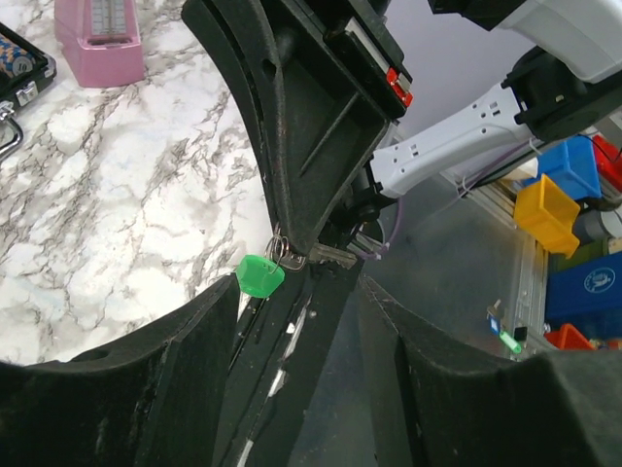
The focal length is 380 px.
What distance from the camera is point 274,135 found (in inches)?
6.56

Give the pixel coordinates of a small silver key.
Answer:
[335, 256]

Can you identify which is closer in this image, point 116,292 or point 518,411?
point 518,411

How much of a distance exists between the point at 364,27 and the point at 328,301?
0.48 m

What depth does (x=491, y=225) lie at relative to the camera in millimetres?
884

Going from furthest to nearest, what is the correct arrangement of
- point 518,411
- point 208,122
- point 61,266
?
point 208,122
point 61,266
point 518,411

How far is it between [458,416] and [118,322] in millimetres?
489

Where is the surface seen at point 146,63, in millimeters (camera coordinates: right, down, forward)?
(-267, -278, 601)

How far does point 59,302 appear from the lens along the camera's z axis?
17.30 inches

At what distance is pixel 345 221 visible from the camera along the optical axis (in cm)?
62.6

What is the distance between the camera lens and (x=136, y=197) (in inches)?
20.59

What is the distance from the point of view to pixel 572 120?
1.287ft

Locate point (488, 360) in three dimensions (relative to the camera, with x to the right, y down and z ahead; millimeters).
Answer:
(32, 23, 70)

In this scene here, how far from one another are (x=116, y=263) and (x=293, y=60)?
411mm

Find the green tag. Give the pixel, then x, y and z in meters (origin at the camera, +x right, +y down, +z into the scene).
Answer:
(259, 274), at (-0.025, 0.017, 0.176)

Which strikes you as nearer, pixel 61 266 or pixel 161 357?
pixel 161 357

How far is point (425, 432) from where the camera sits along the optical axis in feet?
0.20

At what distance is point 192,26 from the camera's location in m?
0.17

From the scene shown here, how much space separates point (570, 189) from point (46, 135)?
1104 mm
